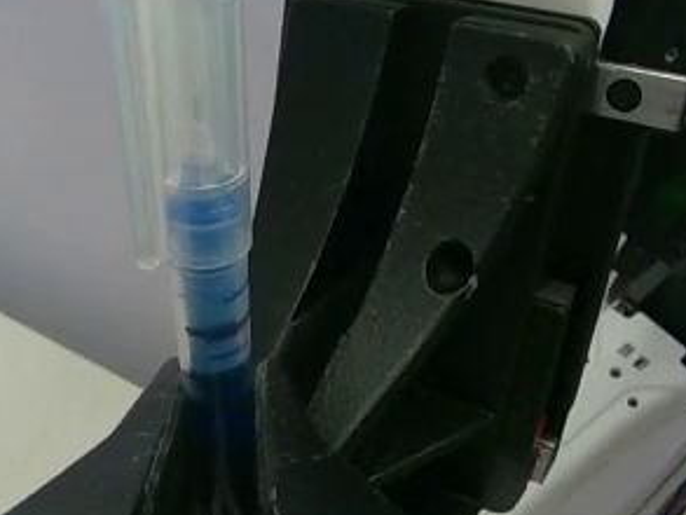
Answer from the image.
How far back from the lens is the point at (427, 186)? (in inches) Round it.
6 inches.
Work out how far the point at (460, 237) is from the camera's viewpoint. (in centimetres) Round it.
15 centimetres.
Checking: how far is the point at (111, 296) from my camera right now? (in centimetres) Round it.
78 centimetres.
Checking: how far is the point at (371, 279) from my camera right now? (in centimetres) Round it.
16 centimetres.
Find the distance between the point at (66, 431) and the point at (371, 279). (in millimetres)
549 millimetres.
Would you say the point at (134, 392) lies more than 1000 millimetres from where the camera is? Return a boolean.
False
